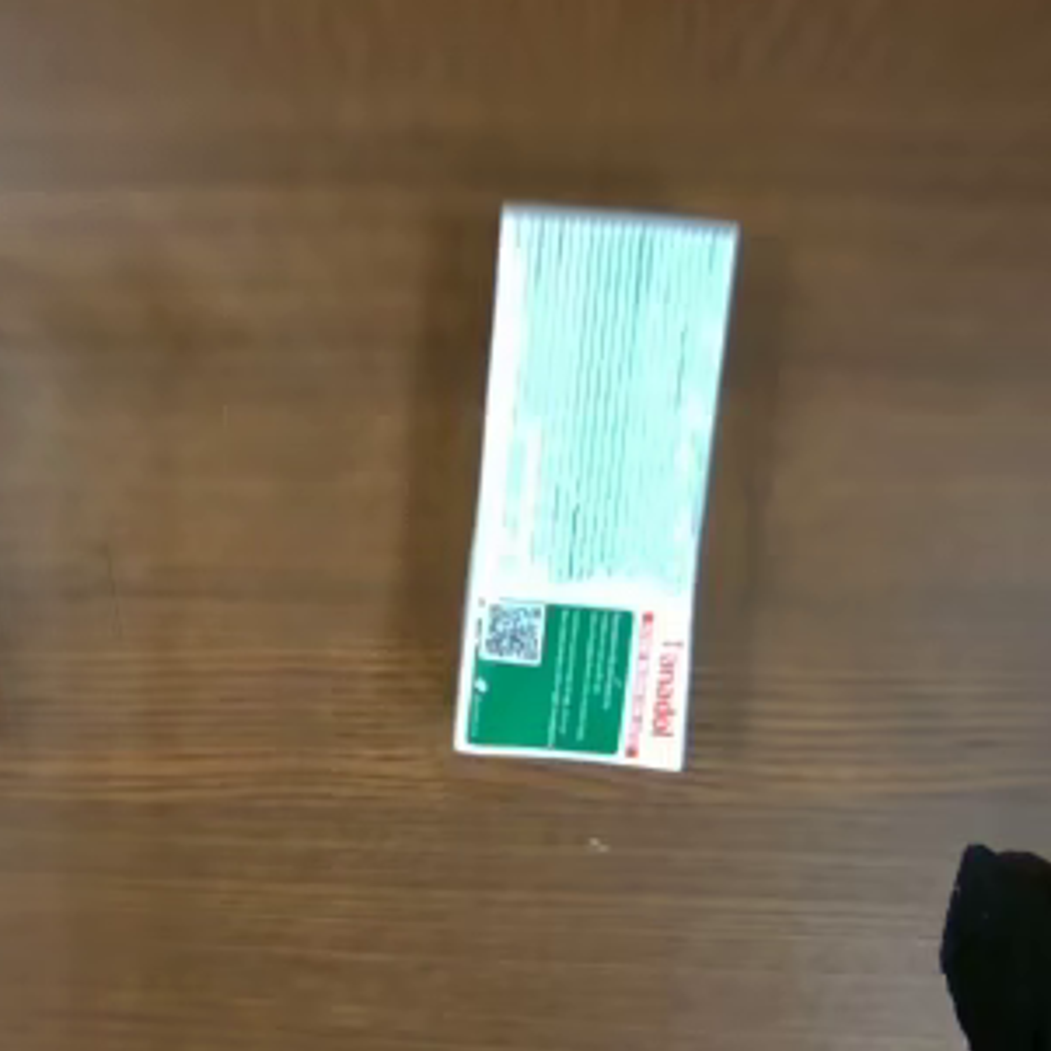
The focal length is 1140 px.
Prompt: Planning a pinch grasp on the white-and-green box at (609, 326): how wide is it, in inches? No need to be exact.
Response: 2 inches

